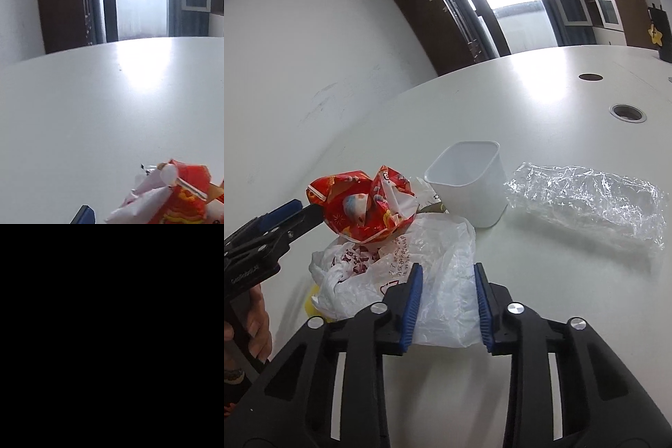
1. Can you measure the red wrapper at (x=186, y=215) to the smooth white table at (x=48, y=132) in centimeters? A rough figure will do.
31
2. Give the range difference of the smooth white table at (x=48, y=132) relative to the red wrapper at (x=186, y=215). Report lengths in centimeters. A rough figure will do.
26
3. Now find how far the spot at pixel (x=150, y=16) is from the spot at pixel (x=132, y=74). Report lengths in centimeters. A rough figure will do.
282
